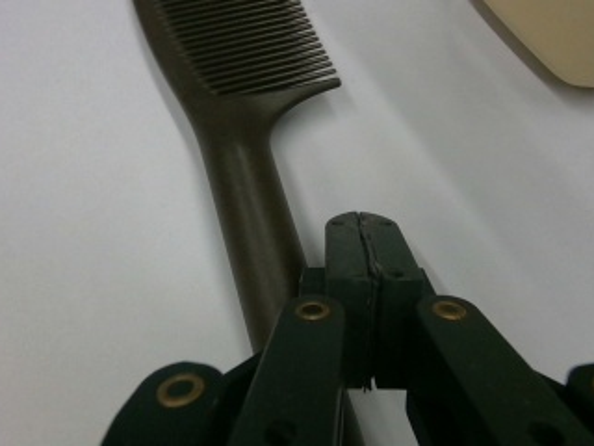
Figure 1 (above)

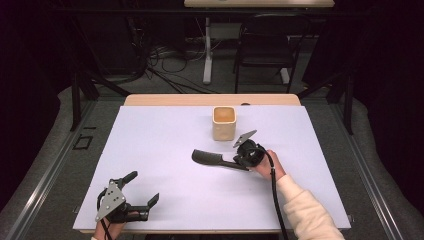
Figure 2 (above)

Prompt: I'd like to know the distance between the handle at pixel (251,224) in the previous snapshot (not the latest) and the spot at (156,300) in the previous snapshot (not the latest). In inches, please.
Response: 1.7

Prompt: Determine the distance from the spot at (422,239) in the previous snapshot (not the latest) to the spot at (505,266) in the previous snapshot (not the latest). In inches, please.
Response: 1.0

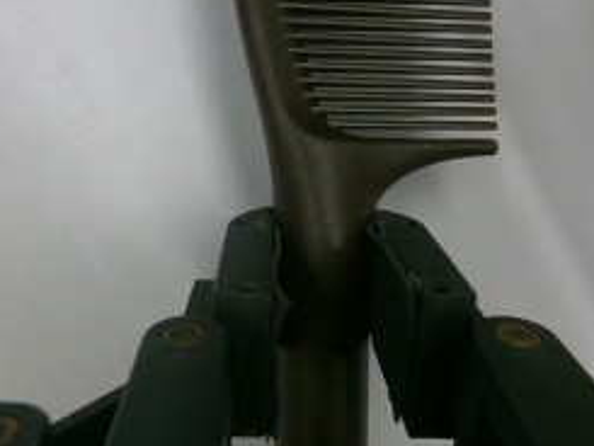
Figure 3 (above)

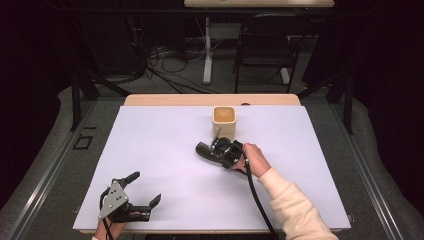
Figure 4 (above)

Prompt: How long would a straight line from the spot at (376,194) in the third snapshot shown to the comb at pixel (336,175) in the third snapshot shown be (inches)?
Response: 0.3

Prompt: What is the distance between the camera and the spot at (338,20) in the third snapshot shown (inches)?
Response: 3.2

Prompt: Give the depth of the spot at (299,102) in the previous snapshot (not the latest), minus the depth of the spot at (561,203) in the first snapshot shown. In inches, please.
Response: -1.3

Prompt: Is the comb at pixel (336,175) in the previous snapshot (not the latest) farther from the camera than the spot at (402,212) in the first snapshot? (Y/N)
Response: N.

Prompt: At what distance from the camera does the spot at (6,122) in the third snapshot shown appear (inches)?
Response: 4.2

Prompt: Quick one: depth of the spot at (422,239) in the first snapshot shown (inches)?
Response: 4.5

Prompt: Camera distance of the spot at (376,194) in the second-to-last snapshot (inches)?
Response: 3.4

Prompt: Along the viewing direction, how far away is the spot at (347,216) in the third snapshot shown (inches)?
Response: 3.3

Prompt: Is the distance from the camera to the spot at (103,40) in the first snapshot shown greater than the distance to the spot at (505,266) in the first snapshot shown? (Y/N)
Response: Y.

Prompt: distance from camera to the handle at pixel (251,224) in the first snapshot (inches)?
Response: 3.4

